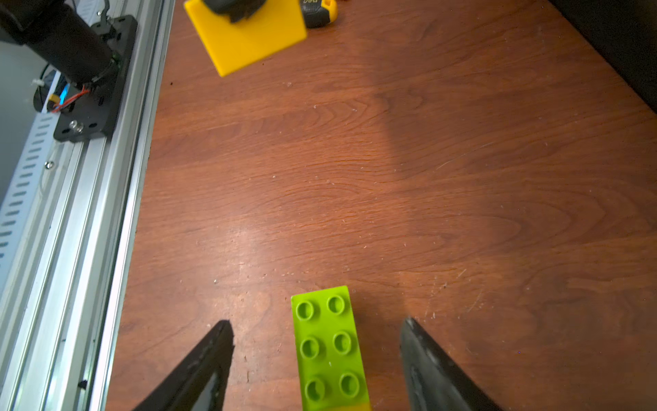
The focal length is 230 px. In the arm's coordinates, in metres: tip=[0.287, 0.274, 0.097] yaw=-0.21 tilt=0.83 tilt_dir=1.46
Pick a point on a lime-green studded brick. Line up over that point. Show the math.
Lime-green studded brick: at (332, 374)
Spot straight below the gripper: (324, 325)
Error right in the picture ≈ 0.004 m
Error up in the picture ≈ -0.020 m
Picture right, in the arm's axes = (cos(yaw), sin(yaw)) = (cos(-0.21), sin(-0.21)) = (0.978, -0.208)
Picture up, in the arm's axes = (-sin(yaw), cos(yaw)) = (0.208, 0.978)
Move = error right × picture right + error up × picture up = 0.004 × (0.978, -0.208) + (-0.020) × (0.208, 0.978) = (0.000, -0.020) m
Target = tip + move = (0.287, 0.274) + (0.000, -0.020) = (0.287, 0.254) m
Distance to move = √(0.000² + (-0.020)²) = 0.02000 m
Already lined up (within 0.02 m)? 0.02000 ≥ 0.02, so no
